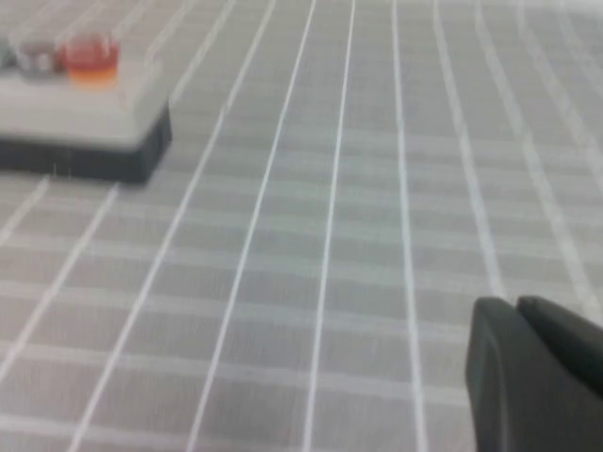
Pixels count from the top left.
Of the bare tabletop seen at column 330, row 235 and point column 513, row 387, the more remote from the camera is the bare tabletop seen at column 330, row 235.
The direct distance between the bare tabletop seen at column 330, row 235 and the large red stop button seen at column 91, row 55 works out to 18.8 cm.
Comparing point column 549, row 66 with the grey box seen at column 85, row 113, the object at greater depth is point column 549, row 66.
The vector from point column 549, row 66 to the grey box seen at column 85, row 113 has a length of 45.0 cm.
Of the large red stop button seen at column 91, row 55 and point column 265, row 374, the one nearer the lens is point column 265, row 374.
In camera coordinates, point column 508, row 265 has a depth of 34.0 cm.
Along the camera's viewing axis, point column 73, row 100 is 35.4 cm out.
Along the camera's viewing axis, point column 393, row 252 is 34.6 cm out.
